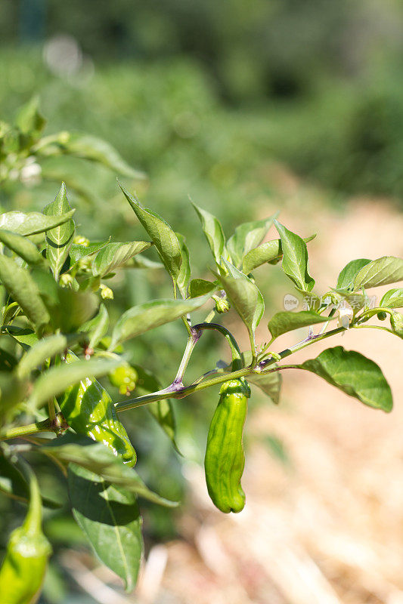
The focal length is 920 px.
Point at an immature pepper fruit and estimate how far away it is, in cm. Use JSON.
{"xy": [227, 447], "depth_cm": 55.3}
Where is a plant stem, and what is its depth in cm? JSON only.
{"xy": [219, 377], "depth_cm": 49.2}
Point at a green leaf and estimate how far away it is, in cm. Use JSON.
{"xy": [100, 464], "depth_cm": 41.9}
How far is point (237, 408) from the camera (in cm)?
54.9
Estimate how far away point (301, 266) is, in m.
0.520
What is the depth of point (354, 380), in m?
0.476
